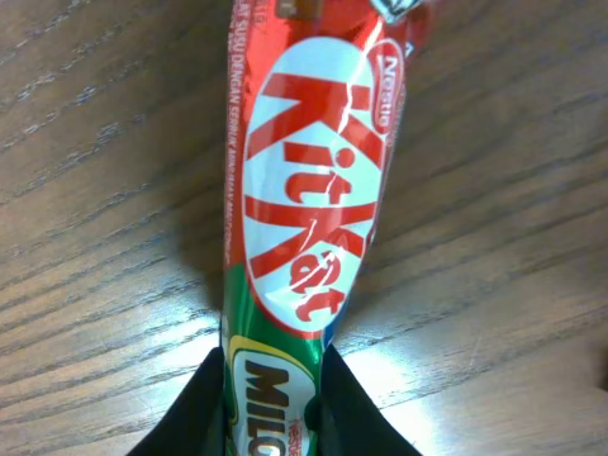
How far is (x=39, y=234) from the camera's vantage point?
0.289 ft

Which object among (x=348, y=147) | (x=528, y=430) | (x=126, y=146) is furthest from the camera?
(x=528, y=430)

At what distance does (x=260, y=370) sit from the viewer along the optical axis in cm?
7.1

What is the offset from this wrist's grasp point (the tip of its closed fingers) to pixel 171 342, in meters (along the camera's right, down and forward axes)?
(-0.023, -0.007, 0.002)

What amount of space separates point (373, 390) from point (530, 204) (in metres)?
0.054

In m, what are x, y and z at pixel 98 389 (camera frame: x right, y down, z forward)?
(-0.054, 0.042, 0.102)

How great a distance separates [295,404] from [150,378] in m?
0.046

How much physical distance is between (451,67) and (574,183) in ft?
0.109

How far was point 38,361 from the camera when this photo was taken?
9.9 centimetres

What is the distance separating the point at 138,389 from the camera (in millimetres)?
102

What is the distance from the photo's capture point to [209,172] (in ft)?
0.274

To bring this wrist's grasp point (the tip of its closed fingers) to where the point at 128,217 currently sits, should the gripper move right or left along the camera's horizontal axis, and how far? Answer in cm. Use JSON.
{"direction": "left", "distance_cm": 2.9}

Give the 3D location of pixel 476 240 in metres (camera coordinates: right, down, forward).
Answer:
(0.035, 0.002, 0.088)

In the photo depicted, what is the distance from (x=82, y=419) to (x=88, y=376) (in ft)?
0.048

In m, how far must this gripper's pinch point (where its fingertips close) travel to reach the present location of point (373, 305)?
0.030

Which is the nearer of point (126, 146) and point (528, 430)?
point (126, 146)

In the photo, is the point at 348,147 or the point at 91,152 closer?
the point at 348,147

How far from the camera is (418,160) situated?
0.082m

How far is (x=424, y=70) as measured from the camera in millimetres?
77

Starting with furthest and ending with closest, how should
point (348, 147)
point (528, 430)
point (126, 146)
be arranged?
point (528, 430) → point (126, 146) → point (348, 147)

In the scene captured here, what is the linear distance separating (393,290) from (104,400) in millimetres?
79

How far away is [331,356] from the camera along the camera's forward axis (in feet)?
0.279

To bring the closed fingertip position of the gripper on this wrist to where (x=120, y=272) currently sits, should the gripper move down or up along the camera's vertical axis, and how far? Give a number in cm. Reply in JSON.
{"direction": "up", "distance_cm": 2.4}

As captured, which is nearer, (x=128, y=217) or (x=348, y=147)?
(x=348, y=147)

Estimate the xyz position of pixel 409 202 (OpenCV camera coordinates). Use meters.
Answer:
(0.021, -0.005, 0.085)

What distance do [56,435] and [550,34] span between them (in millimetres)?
148

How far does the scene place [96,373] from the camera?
0.329 ft
